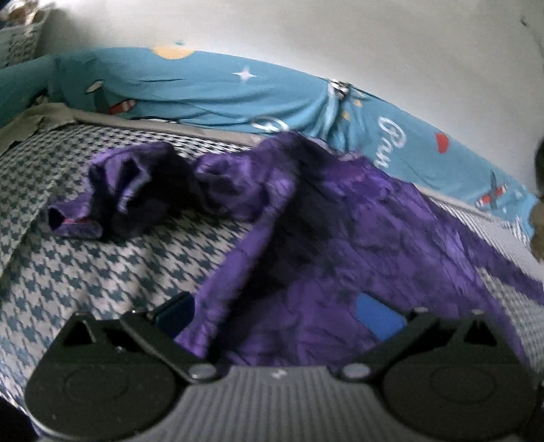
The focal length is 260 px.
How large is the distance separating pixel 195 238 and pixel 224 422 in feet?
0.825

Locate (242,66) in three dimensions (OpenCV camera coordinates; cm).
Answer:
(-6.5, -32.9, 48.3)

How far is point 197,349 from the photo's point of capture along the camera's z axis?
0.159 metres

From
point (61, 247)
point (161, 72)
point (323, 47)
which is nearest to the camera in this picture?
point (61, 247)

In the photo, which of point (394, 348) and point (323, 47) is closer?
point (394, 348)

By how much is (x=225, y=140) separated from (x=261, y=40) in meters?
0.271

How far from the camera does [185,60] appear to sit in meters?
0.462

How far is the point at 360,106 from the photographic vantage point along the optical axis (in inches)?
20.65

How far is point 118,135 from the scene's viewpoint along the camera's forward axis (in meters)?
0.418

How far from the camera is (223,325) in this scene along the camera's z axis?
191 mm

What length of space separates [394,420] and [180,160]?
0.926ft

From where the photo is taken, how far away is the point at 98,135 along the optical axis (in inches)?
15.58

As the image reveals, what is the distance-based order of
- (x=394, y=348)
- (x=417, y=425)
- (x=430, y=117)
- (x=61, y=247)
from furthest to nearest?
(x=430, y=117) > (x=61, y=247) > (x=394, y=348) > (x=417, y=425)

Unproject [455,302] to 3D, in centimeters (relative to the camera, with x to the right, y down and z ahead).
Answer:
(25.4, 11.1, 28.3)

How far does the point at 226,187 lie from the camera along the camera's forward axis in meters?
0.326

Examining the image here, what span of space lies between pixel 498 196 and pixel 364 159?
0.586 meters

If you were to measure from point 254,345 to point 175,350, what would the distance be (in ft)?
0.430

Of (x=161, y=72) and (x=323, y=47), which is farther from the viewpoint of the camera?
(x=323, y=47)

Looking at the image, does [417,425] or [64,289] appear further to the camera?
[64,289]

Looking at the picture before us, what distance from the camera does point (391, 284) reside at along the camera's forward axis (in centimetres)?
28.4

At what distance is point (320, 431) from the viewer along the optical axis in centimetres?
3.8

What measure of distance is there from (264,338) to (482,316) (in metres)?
0.161

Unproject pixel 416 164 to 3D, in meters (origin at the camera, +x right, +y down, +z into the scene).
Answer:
(0.366, -0.148, 0.579)
